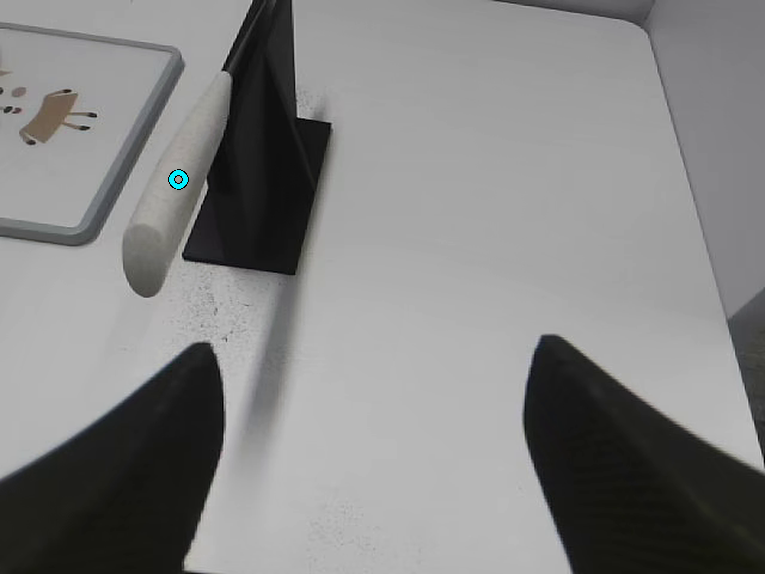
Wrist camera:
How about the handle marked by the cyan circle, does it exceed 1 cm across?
yes
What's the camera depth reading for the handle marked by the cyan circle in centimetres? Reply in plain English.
Seen from the camera, the handle marked by the cyan circle lies at a depth of 25.6 cm.
